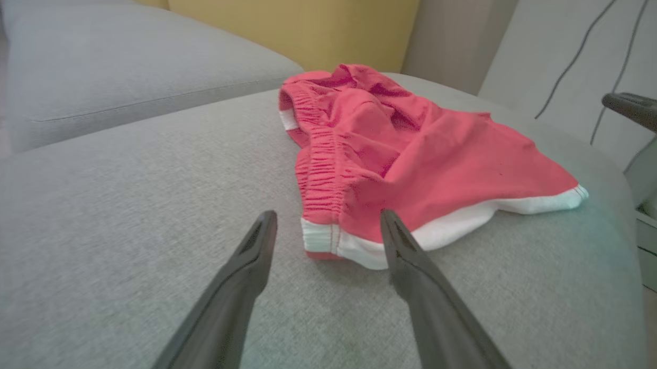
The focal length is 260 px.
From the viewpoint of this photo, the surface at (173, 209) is 7 inches away.
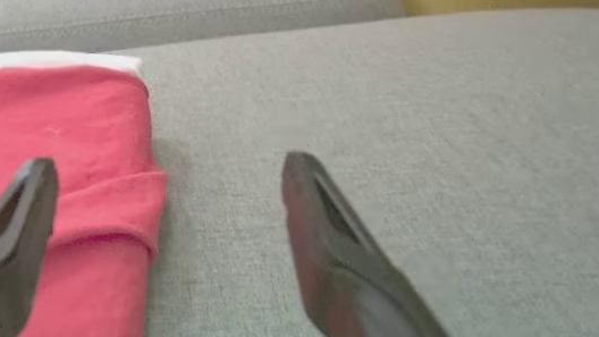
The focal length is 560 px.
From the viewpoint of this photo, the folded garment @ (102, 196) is 7 inches away.
